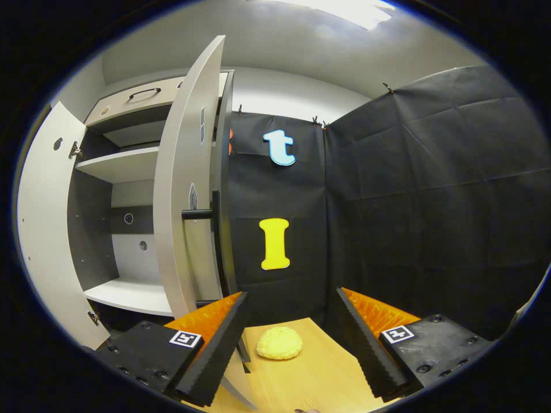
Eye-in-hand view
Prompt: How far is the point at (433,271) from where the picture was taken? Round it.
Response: The point at (433,271) sits about 19 inches away.

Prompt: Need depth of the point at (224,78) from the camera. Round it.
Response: 16 inches from the camera.

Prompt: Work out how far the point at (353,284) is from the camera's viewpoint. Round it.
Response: Maybe 36 inches.

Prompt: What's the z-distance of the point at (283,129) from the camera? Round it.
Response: I'd estimate 49 inches.

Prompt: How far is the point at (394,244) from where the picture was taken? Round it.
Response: Its depth is about 27 inches.

